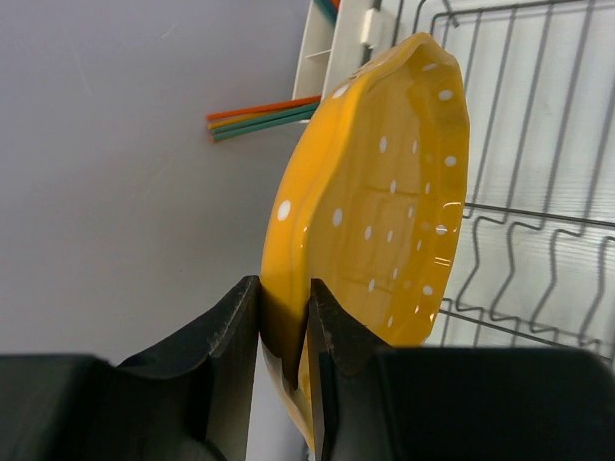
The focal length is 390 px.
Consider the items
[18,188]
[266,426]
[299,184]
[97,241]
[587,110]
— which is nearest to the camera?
[299,184]

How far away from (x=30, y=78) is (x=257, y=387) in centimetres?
35.9

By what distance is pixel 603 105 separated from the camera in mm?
347

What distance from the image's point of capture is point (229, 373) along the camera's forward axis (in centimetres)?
7.5

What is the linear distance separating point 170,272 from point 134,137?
0.361 feet

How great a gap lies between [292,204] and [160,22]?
244 millimetres

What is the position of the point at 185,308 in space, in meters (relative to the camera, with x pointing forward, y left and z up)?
(0.337, 0.107, -0.068)

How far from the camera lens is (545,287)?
362 millimetres

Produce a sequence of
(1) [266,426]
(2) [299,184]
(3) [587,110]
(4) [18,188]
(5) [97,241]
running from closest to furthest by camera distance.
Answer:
1. (2) [299,184]
2. (4) [18,188]
3. (5) [97,241]
4. (3) [587,110]
5. (1) [266,426]

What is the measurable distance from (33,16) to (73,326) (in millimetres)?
193

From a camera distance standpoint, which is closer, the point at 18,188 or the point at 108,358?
the point at 18,188

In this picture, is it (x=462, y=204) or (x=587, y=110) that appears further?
(x=587, y=110)

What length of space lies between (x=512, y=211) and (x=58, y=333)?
39.4 cm

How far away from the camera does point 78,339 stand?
0.265m

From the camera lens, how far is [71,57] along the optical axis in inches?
9.42

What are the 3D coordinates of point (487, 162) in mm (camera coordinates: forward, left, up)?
(395, -180, 68)

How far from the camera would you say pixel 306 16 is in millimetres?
416

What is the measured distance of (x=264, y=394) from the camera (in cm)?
45.1

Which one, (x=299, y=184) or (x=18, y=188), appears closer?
(x=299, y=184)

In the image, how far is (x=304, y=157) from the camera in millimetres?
124

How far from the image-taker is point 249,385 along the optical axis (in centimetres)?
10.2

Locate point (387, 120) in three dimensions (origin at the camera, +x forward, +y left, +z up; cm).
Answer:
(19.6, -4.0, 5.5)

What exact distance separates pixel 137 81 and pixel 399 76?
0.189 metres
